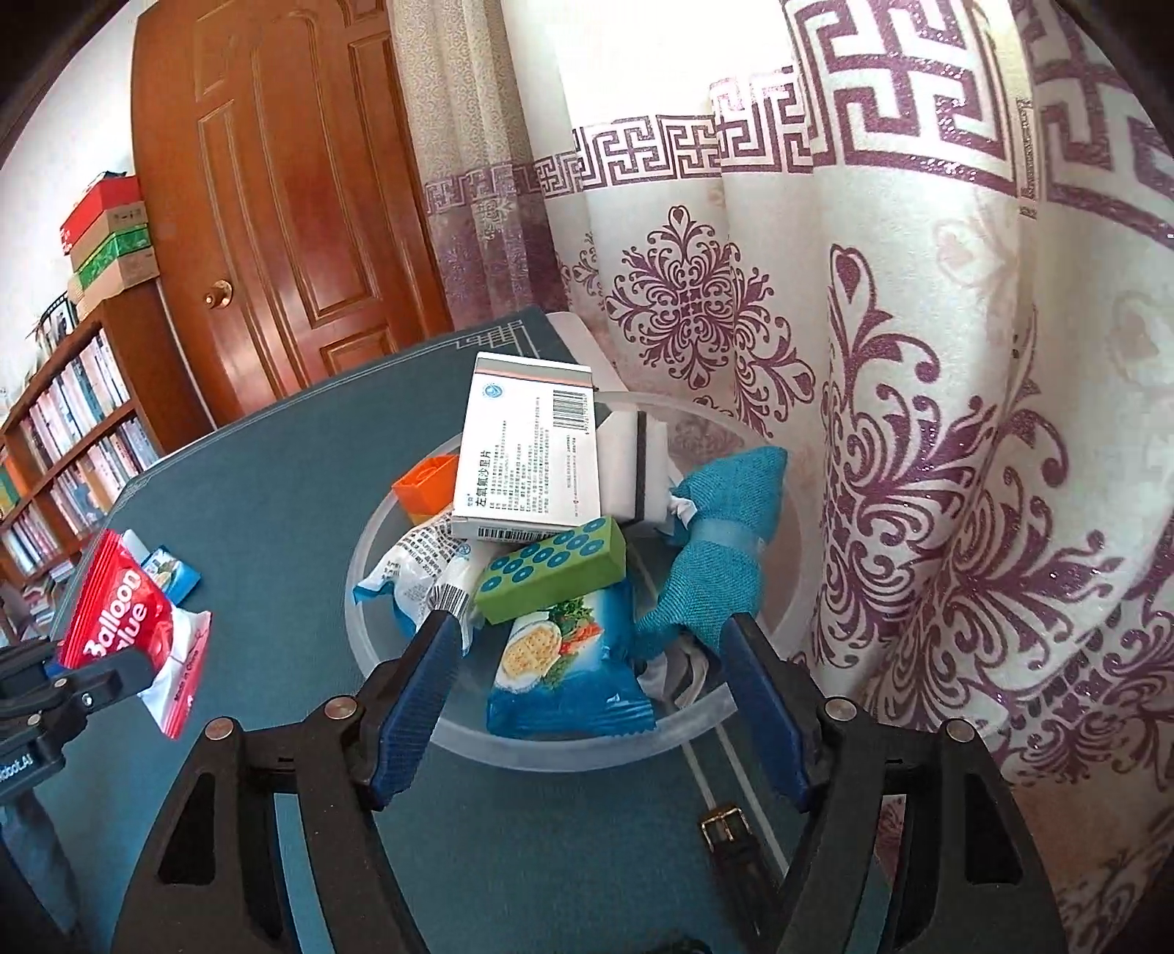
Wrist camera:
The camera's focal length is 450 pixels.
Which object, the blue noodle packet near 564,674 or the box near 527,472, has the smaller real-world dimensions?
the blue noodle packet
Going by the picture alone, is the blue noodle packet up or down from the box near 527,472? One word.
down
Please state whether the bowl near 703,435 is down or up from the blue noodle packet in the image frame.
up
